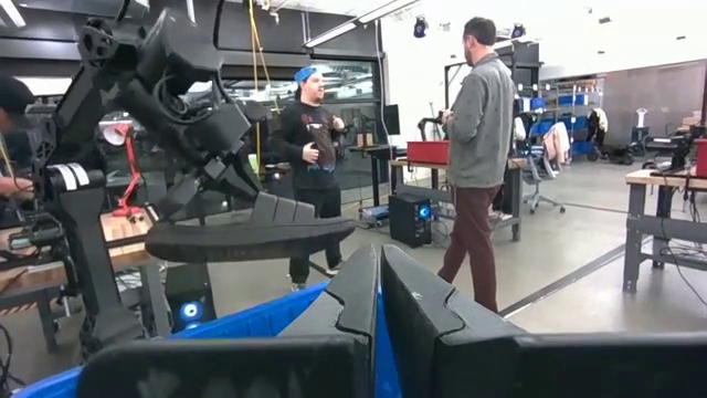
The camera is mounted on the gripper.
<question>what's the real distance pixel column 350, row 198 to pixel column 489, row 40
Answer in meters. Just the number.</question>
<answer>3.95</answer>
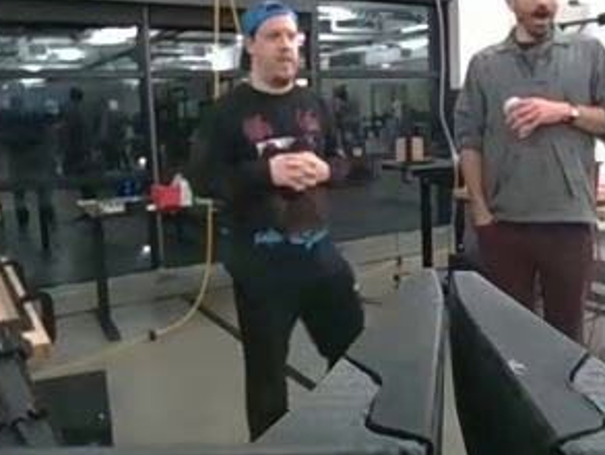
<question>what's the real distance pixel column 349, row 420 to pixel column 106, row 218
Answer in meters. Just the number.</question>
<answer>4.96</answer>
